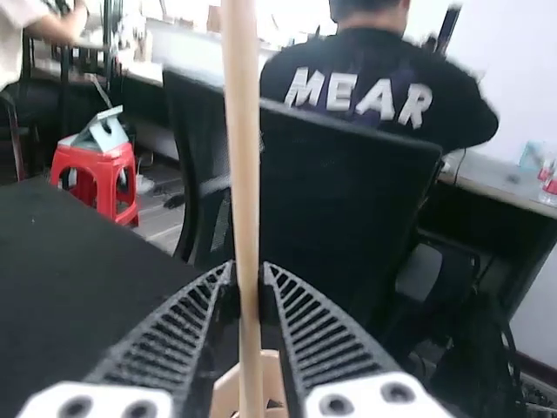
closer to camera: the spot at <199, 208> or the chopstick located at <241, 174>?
chopstick located at <241, 174>
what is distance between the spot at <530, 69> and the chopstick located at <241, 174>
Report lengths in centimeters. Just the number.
149.5
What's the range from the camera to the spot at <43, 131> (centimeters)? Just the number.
149.6
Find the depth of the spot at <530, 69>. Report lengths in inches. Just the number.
50.1
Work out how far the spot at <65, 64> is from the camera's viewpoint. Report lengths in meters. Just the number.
1.420
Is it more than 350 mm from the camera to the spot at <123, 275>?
yep
